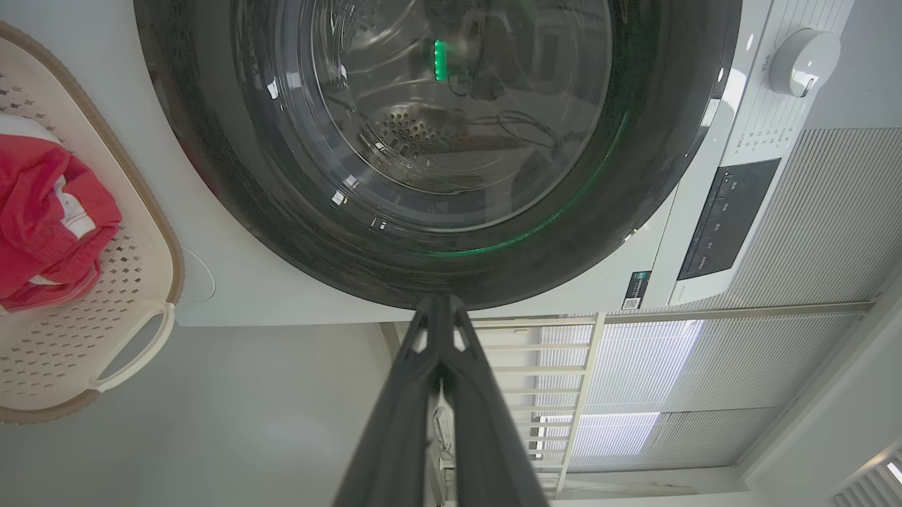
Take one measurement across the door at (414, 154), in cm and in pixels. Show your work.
Real size ≈ 45.1 cm
Edges: (187, 154), (693, 154)
Apparent size = 693 - 187 = 506 px
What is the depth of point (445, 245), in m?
0.378
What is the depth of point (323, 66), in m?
0.325
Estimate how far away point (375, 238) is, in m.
0.372
